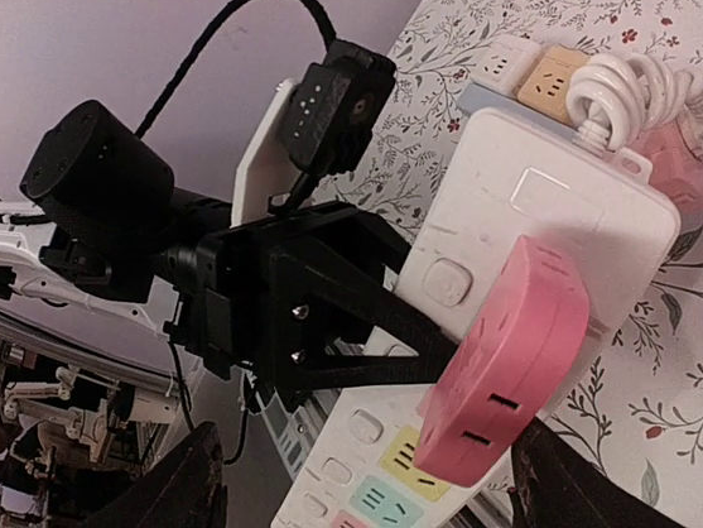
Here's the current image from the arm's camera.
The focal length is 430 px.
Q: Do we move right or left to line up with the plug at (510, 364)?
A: right
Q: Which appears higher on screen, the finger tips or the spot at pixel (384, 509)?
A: the finger tips
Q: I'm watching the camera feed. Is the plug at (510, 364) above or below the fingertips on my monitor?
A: above
